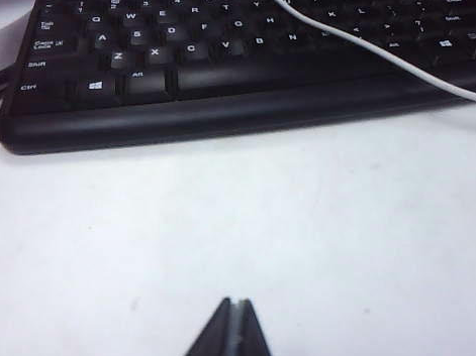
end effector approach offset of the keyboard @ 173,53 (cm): 17.0
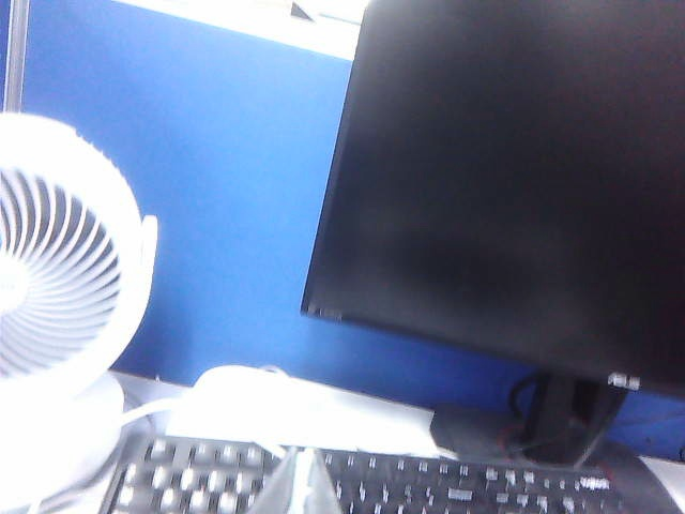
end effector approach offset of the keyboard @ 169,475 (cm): 17.1
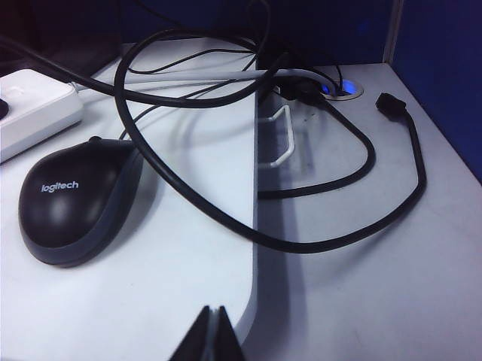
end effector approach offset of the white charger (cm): 20.0
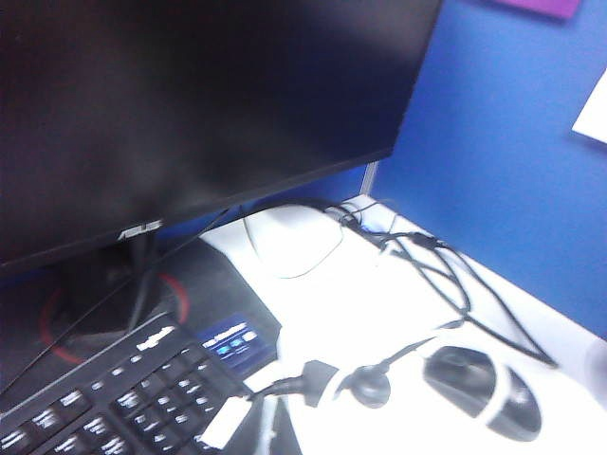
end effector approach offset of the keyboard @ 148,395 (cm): 15.2
